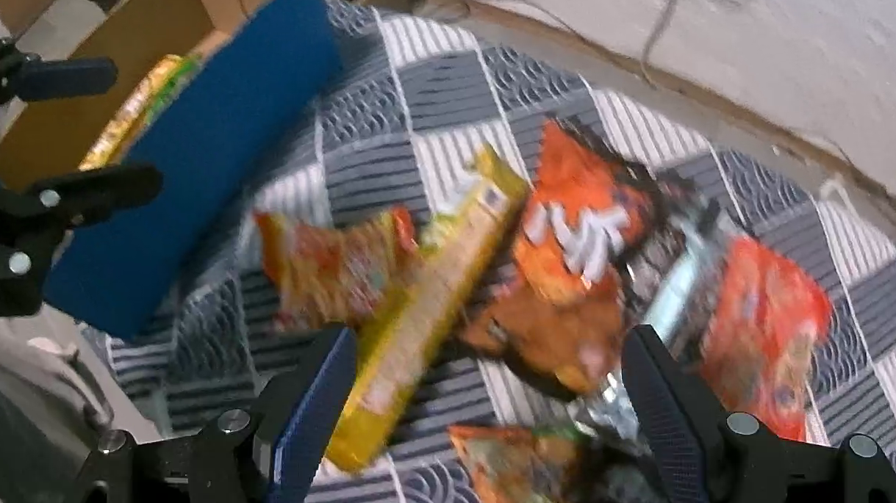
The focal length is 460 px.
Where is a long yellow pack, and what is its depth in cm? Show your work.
Position in the image: (436, 300)
Endpoints: (388, 292), (453, 331)
Apparent size = sqrt((453 - 388)**2 + (331 - 292)**2) = 76 px
Physical size ~ 4.1 cm
Distance = focal length * physical size / apparent size = 460 * 4.1 / 76 = 24.8 cm
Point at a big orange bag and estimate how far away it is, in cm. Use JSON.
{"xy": [575, 249], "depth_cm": 21.8}
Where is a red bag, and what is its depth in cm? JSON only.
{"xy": [759, 330], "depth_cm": 23.5}
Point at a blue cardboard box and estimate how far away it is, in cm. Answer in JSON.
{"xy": [215, 124], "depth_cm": 25.3}
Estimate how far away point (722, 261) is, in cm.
25.9
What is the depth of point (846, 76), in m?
0.55
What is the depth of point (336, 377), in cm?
9.3
